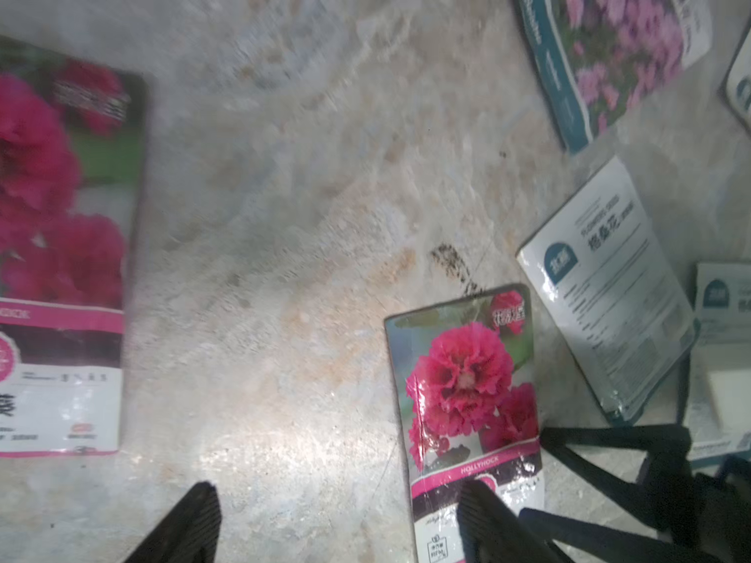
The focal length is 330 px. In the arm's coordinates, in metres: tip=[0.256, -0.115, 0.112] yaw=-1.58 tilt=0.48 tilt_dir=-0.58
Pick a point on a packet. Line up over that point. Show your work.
Packet: at (461, 344)
Where the gripper would land: (289, 382)
Error right in the picture ≈ 0.114 m
Error up in the picture ≈ 0.016 m
Picture right, in the arm's axes = (cos(yaw), sin(yaw)) = (cos(-1.58), sin(-1.58)) = (-0.009, -1.000)
Picture up, in the arm's axes = (-sin(yaw), cos(yaw)) = (1.000, -0.009)
Move = error right · picture right + error up · picture up = 0.114 · (-0.009, -1.000) + 0.016 · (1.000, -0.009) = (0.015, -0.114) m
New position = tip + move = (0.256, -0.115) + (0.015, -0.114) = (0.271, -0.229) m
Length of the move = √(0.015² + (-0.114)²) = 0.115 m
Already lined up (within 0.02 m)? 0.115 ≥ 0.02, so no
